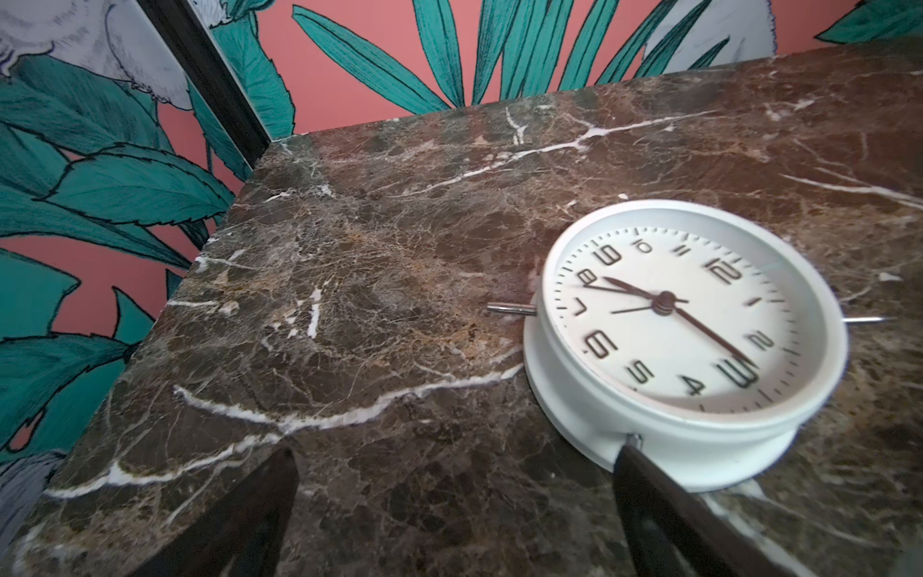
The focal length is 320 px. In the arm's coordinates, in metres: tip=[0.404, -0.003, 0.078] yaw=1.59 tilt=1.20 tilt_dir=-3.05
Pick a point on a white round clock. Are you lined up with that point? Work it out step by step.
White round clock: pixel (684, 324)
Going straight down, the gripper lands at: (474, 506)
Offset right in the picture ~ 0.092 m
Offset up in the picture ~ 0.047 m
Picture right, in the arm's axes = (cos(yaw), sin(yaw)) = (cos(1.59), sin(1.59)) = (-0.019, 1.000)
Picture up, in the arm's axes = (-sin(yaw), cos(yaw)) = (-1.000, -0.019)
Move = offset right * picture right + offset up * picture up = 0.092 * (-0.019, 1.000) + 0.047 * (-1.000, -0.019) = (-0.049, 0.091) m
Goal = tip + move = (0.404, -0.003) + (-0.049, 0.091) = (0.355, 0.088) m
Length of the move = sqrt((-0.049)**2 + 0.091**2) = 0.103 m
Lined up (within 0.02 m)? 0.103 >= 0.02, so no
